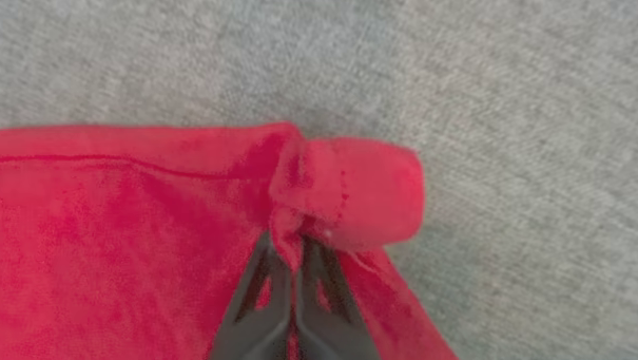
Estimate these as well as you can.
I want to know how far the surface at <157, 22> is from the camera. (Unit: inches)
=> About 4.0 in.
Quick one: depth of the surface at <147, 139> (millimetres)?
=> About 102 mm.
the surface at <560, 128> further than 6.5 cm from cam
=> Yep.
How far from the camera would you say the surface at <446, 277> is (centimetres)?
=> About 11.0 cm.
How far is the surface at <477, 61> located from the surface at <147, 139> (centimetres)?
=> About 6.7 cm.
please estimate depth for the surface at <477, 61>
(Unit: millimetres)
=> About 104 mm.
